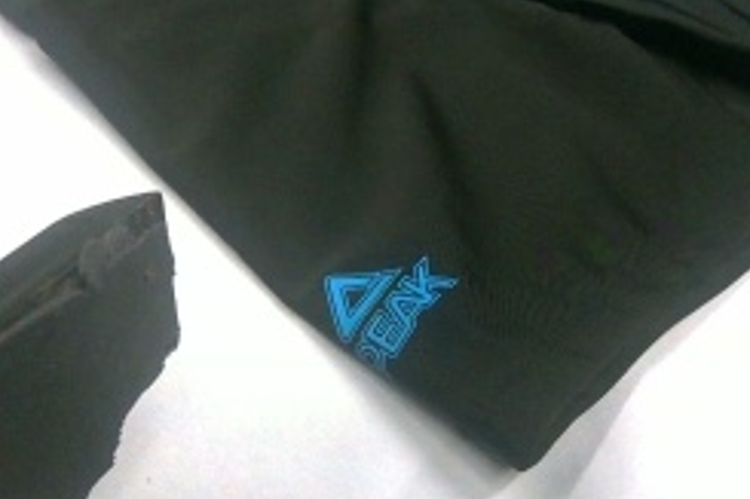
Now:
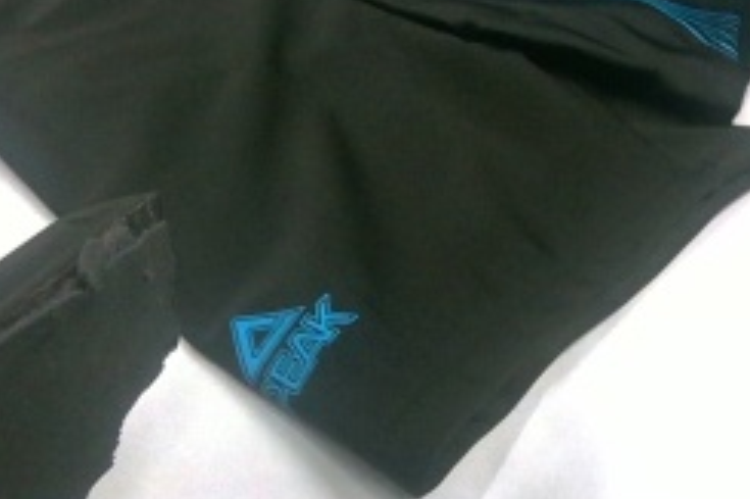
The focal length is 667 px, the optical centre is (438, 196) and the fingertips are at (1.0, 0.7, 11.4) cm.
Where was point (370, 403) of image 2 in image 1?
[471, 371]
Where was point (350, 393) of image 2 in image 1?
[450, 359]
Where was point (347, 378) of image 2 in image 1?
[447, 343]
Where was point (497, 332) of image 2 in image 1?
[598, 307]
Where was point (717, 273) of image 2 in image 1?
out of view
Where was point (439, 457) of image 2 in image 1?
[543, 432]
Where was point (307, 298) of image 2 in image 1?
[404, 260]
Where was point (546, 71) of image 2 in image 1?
[641, 47]
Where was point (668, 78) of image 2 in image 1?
out of view
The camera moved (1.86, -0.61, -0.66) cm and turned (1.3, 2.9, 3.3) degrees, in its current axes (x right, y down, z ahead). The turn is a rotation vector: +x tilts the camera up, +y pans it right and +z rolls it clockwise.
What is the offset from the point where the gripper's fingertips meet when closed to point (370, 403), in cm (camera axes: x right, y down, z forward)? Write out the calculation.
In image 1: (471, 371)
Lens distortion: small
With the camera's turn undone = (471, 371) rotated by (-1.3, -2.9, -3.3) degrees = (448, 386)
Disparity in x = 448 - 370 = 78 px
Pixels from centre = 448 - 438 = 10 px
Depth = (focal length * move right - pixels from centre * move ahead) / disparity = (667 * 1.86 - 10 * (-0.66)) / 78 = (1240.62 - (-6.6)) / 78 = 1247.22 / 78 = 16.0 cm
Right of the camera = (x - centre x) * depth / focal length = (370 - 438) * 16.0 / 667 = -1.6 cm
Down from the camera = (y - centre y) * depth / focal length = (403 - 196) * 16.0 / 667 = 5.0 cm
From the fingertips = (right, down, depth) - fingertips = (-1.6, 5.0, 16.0) - (1.0, 0.7, 11.4) = (-2.6, 4.3, 4.6) cm
Would the fingertips close on that exact spot? no
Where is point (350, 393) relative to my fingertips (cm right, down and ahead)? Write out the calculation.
In image 1: (450, 359)
Lens distortion: small
With the camera's turn undone = (450, 359) rotated by (-1.3, -2.9, -3.3) degrees = (426, 375)
Disparity in x = 426 - 350 = 76 px
Pixels from centre = 426 - 438 = -12 px
Depth = (focal length * move right - pixels from centre * move ahead) / disparity = (667 * 1.86 - (-12) * (-0.66)) / 76 = (1240.62 - 7.92) / 76 = 1232.7 / 76 = 16.2 cm
Right of the camera = (x - centre x) * depth / focal length = (350 - 438) * 16.2 / 667 = -2.1 cm
Down from the camera = (y - centre y) * depth / focal length = (393 - 196) * 16.2 / 667 = 4.8 cm
From the fingertips = (right, down, depth) - fingertips = (-2.1, 4.8, 16.2) - (1.0, 0.7, 11.4) = (-3.1, 4.1, 4.8) cm
Would the fingertips close on that exact spot? no
